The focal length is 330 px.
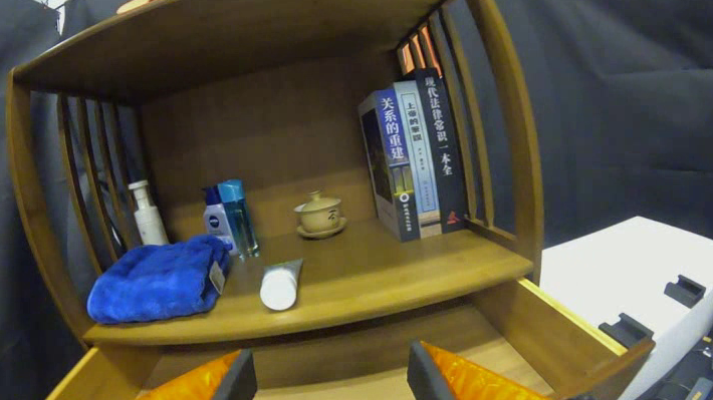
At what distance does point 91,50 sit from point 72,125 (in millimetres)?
186

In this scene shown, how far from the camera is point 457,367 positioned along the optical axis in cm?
11.2

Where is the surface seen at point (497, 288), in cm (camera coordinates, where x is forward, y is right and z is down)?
(37.7, 18.1, 12.4)

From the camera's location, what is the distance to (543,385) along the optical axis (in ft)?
0.84

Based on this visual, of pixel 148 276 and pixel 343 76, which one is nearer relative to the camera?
pixel 148 276

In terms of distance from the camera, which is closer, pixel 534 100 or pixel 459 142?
pixel 459 142

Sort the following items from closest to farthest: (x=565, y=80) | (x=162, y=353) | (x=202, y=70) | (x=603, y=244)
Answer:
(x=162, y=353), (x=202, y=70), (x=603, y=244), (x=565, y=80)

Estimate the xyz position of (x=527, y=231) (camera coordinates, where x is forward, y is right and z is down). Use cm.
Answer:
(32.4, 18.8, 3.5)

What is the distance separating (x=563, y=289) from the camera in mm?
458

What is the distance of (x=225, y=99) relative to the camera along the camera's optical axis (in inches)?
23.46

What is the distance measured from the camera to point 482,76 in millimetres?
743

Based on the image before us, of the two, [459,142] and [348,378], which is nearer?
[348,378]

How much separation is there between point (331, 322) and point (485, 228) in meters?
0.26

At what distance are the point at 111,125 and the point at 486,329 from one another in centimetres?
71.8

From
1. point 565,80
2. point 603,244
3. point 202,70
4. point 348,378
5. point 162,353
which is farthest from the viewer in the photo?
point 565,80

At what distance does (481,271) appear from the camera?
33.6cm

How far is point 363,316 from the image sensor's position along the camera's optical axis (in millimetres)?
303

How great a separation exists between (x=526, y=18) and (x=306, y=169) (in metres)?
1.16

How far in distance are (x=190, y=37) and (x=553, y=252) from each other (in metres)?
0.79

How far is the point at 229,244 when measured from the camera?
0.55m

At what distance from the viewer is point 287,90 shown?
610mm

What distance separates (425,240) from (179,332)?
14.06 inches

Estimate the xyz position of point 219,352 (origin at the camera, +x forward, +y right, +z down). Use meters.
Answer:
(0.423, -0.208, 0.268)
